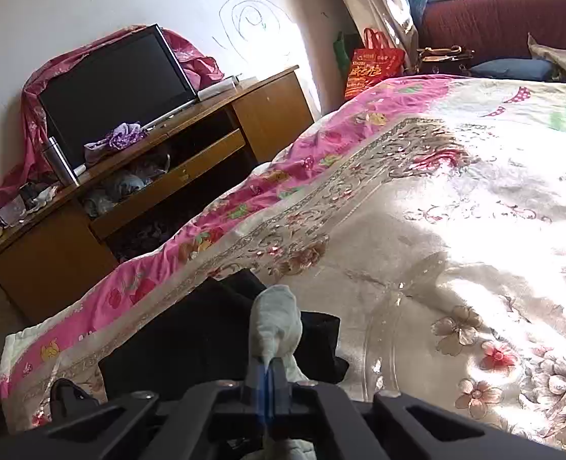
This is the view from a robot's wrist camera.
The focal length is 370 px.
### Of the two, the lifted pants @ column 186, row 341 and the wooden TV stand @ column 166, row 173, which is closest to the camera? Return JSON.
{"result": "lifted pants"}

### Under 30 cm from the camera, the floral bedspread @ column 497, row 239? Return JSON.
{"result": false}

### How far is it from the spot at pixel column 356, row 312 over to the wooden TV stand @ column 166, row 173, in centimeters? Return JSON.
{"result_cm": 94.7}

